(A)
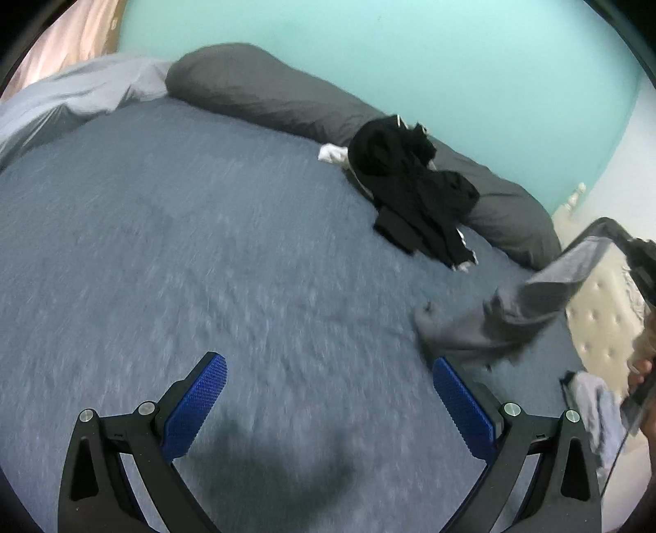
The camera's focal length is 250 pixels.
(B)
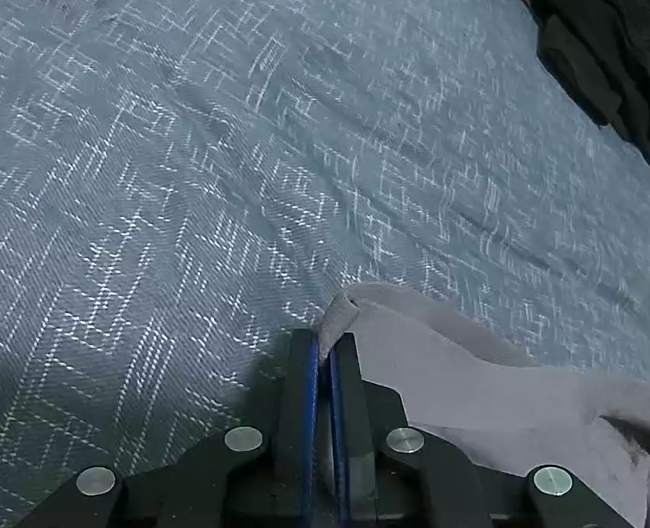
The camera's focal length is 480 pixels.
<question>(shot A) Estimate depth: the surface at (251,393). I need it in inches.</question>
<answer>9.1 inches.</answer>
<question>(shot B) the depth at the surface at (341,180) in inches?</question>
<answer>7.9 inches.</answer>
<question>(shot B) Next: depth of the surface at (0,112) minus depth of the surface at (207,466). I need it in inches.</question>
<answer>2.0 inches.</answer>
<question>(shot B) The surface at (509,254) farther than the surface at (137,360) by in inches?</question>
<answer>4.6 inches.</answer>
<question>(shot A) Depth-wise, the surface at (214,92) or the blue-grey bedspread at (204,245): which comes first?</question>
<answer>The blue-grey bedspread at (204,245).</answer>
